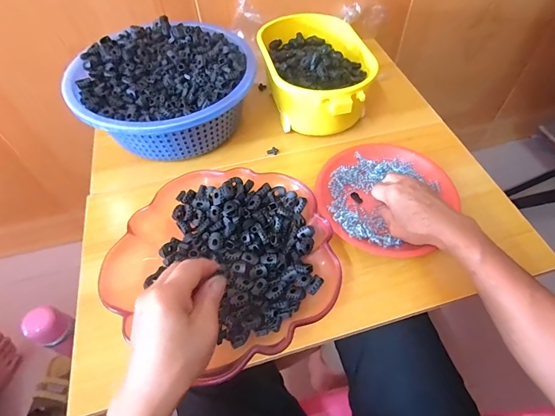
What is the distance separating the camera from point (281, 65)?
53.6cm

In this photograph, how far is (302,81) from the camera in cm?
51.2

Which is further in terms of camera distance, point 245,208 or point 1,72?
point 1,72

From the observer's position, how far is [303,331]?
0.384 m

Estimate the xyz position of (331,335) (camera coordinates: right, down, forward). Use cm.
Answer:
(6.4, 14.8, 38.3)

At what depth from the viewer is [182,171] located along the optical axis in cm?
55.0

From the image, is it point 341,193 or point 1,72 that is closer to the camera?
point 341,193

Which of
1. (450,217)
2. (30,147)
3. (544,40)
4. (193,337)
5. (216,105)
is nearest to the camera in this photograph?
(193,337)

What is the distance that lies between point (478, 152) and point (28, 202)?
1.436 metres

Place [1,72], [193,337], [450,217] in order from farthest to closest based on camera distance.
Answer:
[1,72] → [450,217] → [193,337]

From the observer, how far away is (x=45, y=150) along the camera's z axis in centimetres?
76.8

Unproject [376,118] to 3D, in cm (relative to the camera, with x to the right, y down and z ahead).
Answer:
(18.0, -16.1, 59.0)

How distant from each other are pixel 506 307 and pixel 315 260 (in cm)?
20.0

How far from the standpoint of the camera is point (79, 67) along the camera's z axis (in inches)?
20.52

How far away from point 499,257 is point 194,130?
0.413m

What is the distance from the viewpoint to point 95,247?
1.539ft

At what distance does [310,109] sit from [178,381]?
389mm

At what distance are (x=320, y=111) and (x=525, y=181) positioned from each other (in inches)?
38.68

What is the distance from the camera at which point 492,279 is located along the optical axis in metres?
0.323

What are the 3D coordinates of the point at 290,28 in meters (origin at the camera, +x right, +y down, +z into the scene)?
(0.025, -0.331, 0.613)

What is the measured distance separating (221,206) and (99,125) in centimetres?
19.3

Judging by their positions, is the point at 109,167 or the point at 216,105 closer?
the point at 216,105

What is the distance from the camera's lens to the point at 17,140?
73.4cm
